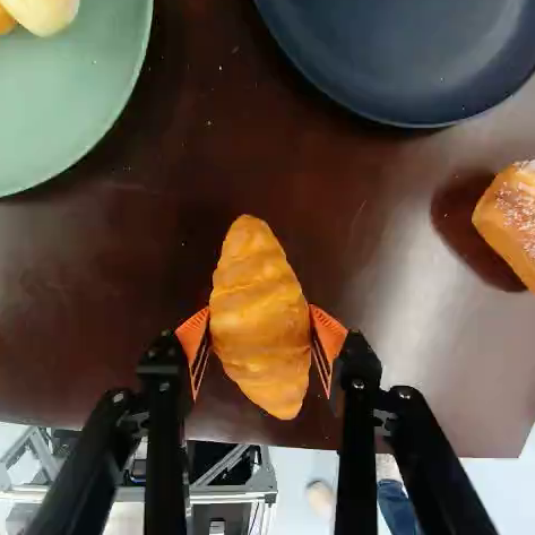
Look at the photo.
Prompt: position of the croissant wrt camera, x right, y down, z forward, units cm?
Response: (0.0, 2.6, 15.8)

